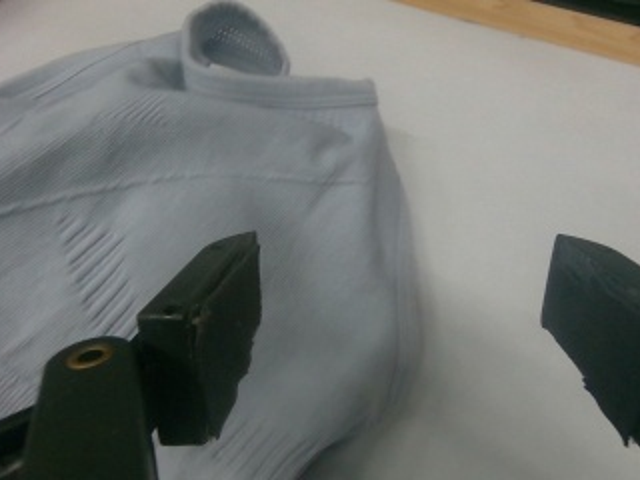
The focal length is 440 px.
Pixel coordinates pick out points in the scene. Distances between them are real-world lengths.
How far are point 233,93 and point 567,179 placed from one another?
18.9 cm

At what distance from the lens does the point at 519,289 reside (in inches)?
8.04

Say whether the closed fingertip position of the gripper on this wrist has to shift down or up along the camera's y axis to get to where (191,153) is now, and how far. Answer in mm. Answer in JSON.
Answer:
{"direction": "up", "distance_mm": 43}

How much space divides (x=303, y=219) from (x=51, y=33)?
293 millimetres

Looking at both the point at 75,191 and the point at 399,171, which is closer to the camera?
the point at 75,191

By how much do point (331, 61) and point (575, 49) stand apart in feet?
0.611

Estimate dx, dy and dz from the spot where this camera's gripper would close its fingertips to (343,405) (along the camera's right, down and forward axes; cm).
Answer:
(-1.0, 5.7, 5.4)

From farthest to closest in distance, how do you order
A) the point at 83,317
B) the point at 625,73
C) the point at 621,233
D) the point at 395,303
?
the point at 625,73 > the point at 621,233 > the point at 395,303 > the point at 83,317

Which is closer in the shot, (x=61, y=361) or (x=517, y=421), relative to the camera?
(x=61, y=361)

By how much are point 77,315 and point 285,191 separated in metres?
0.091

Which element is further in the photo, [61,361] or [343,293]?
[343,293]

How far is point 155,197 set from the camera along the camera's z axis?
7.11 inches

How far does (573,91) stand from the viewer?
285mm

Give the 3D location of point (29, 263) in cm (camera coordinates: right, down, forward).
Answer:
(-10.7, 0.9, 17.0)

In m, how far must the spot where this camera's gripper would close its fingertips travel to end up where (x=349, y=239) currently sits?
0.079

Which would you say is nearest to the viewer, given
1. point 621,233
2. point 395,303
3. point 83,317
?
point 83,317

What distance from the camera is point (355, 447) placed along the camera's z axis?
17.2 cm

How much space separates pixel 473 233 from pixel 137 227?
159mm

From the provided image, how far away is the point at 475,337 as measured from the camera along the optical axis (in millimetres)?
193

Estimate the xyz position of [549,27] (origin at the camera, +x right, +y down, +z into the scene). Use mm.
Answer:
(201, -187, 363)

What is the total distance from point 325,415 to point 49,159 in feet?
0.475

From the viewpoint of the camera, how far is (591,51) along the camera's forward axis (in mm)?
340

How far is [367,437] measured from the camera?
17.4 cm

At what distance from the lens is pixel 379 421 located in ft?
0.577

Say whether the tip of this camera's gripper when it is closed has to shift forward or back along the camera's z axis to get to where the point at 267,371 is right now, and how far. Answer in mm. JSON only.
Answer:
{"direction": "forward", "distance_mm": 53}

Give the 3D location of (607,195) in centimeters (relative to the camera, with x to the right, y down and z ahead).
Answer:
(16.3, -2.6, 23.2)

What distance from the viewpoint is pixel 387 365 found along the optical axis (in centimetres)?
17.6
